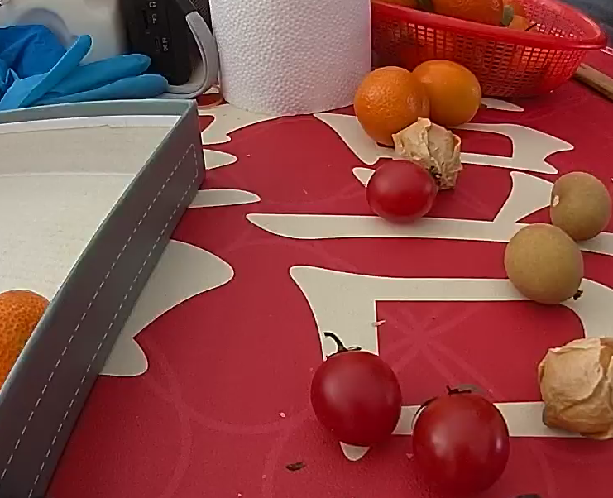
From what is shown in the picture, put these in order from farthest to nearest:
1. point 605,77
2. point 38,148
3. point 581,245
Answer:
point 605,77 > point 38,148 > point 581,245

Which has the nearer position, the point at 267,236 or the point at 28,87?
the point at 267,236

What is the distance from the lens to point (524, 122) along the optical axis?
0.255 m

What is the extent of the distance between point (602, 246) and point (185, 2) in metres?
0.223

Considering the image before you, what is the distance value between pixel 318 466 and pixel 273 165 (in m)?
0.135

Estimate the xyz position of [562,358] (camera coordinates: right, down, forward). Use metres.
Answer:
(0.064, 0.024, 0.113)

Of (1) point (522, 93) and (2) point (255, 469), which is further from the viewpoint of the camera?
(1) point (522, 93)

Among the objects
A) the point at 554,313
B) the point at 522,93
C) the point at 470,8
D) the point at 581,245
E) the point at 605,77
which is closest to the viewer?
the point at 554,313

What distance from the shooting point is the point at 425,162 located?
0.605 ft

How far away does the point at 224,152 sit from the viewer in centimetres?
22.4

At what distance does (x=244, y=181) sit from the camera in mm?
207

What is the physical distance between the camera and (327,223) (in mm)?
185

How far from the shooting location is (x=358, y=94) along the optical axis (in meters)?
0.214

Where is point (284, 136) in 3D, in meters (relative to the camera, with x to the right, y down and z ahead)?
(-0.010, -0.053, 0.235)

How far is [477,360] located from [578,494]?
0.159ft

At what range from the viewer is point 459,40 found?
0.238m

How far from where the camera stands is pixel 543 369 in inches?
4.73

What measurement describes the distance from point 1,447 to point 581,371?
0.134 metres

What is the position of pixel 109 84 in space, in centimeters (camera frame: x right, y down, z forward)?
(-10.2, -9.2, 25.0)

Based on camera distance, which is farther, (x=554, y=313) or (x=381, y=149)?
(x=381, y=149)

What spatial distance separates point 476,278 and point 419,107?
0.085 m

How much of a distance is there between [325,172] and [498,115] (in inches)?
4.59

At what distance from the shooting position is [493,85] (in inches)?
10.32
